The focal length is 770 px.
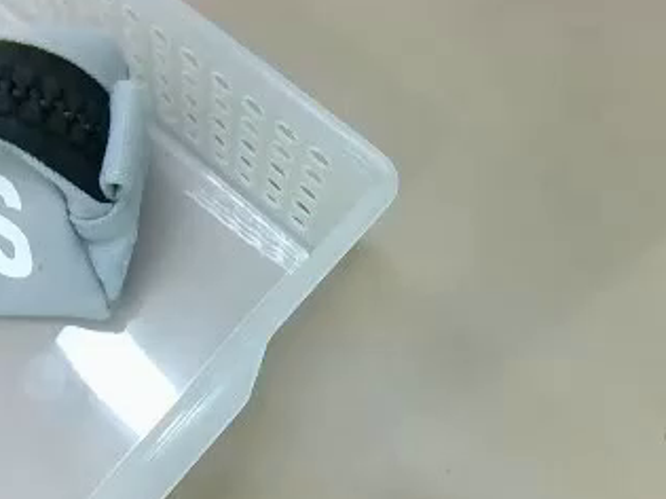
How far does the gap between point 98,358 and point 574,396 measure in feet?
0.561

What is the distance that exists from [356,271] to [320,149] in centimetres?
7.3

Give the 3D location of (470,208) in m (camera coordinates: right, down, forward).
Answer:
(0.051, -0.016, 0.285)

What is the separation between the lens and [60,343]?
9.94 inches

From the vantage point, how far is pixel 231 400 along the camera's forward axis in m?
0.185

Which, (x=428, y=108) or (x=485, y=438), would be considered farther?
(x=428, y=108)

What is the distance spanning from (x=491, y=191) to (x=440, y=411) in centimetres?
8.6

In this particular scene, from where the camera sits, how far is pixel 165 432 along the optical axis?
17.8 centimetres

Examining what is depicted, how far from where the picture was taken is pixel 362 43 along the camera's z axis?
11.85 inches

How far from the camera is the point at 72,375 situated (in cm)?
25.0

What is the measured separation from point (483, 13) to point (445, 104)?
0.164 feet

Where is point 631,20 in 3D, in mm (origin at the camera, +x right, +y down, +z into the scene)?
(134, -107, 323)

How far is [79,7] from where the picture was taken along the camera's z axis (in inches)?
9.64

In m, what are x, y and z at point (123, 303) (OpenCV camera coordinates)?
(-0.072, 0.018, 0.259)

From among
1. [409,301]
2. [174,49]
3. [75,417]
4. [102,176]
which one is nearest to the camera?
[102,176]

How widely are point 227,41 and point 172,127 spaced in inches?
2.61

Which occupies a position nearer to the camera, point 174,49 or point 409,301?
point 174,49

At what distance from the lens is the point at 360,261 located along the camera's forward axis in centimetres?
27.4

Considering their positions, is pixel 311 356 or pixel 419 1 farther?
pixel 419 1

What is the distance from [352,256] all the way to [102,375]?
0.097 meters

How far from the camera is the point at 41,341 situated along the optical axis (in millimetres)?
252

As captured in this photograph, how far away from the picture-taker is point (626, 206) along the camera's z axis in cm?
29.5

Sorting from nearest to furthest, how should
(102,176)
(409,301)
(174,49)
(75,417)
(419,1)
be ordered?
(102,176) < (174,49) < (75,417) < (409,301) < (419,1)
